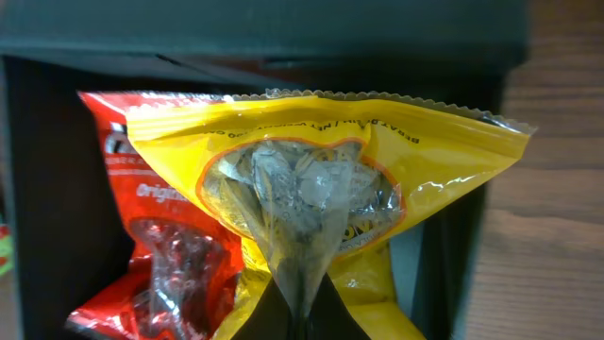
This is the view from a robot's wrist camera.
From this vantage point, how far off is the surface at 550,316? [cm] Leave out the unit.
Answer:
16.8
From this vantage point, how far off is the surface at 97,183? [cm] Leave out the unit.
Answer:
17.8
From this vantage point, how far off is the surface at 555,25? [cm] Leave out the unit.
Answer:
14.9
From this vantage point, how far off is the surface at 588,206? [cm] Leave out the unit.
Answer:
15.6
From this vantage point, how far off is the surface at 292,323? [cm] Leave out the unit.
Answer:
5.9
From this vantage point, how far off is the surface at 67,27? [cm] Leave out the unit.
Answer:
11.8
